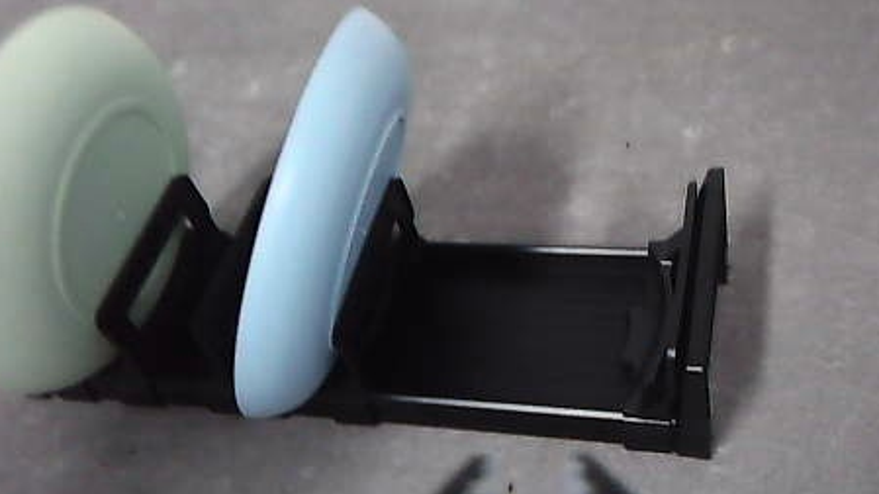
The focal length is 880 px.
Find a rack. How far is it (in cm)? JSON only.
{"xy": [517, 332], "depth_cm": 48.0}
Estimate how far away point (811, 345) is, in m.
0.45
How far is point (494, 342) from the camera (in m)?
0.48
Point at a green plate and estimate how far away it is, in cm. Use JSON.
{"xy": [57, 193], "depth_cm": 39.4}
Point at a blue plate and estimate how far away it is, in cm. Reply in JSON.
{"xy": [323, 214], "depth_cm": 33.9}
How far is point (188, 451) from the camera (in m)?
0.48
